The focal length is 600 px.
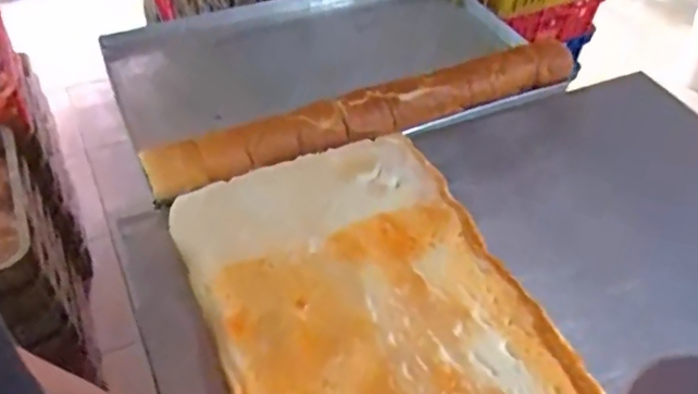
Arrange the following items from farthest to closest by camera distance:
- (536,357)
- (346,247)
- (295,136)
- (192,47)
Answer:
1. (192,47)
2. (295,136)
3. (346,247)
4. (536,357)

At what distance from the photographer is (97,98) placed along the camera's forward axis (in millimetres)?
2295

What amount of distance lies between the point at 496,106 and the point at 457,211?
12.19 inches

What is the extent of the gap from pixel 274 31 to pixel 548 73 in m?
0.590

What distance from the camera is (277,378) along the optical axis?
61.7 centimetres

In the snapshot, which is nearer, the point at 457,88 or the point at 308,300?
the point at 308,300

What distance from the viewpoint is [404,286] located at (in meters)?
0.699

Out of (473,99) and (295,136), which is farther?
(473,99)

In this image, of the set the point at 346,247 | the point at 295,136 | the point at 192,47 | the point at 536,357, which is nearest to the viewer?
the point at 536,357

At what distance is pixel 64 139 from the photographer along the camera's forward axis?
223.8 centimetres

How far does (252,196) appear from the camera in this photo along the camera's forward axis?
77.8cm

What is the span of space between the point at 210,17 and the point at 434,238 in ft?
2.640

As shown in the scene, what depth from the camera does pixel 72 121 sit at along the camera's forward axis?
2258 millimetres

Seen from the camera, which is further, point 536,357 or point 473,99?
point 473,99

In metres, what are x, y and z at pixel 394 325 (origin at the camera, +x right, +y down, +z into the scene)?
(0.049, 0.141, 0.661)

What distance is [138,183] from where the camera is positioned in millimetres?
2153

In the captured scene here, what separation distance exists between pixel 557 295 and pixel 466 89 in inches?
15.02

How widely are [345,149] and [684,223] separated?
0.537 meters

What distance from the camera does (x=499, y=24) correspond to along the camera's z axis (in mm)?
1155

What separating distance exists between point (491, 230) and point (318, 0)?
23.68 inches

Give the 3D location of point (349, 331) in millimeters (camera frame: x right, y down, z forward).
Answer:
(1, 146, 657)

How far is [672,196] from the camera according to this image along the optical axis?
937 mm

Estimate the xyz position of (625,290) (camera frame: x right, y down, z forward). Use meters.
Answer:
(0.445, 0.149, 0.970)
